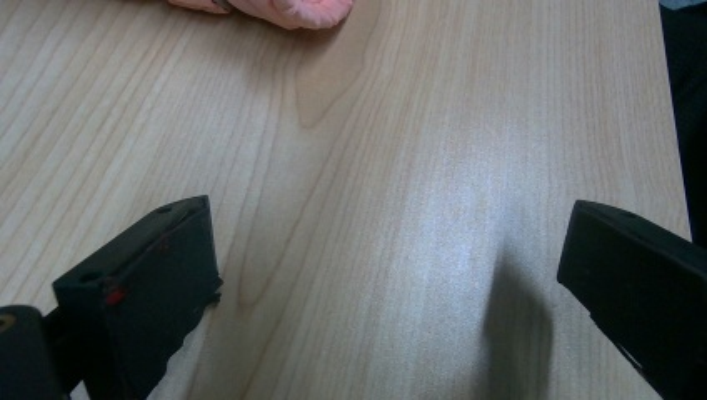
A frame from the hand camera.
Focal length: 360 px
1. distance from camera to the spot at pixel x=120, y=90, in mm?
121 mm
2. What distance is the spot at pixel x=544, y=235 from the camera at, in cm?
10.9 cm
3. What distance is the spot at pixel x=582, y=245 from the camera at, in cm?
8.1 cm
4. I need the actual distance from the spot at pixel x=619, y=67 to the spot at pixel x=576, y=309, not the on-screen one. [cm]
9.8 cm
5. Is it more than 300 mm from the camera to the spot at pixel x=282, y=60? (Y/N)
N
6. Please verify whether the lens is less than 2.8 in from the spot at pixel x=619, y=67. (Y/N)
N
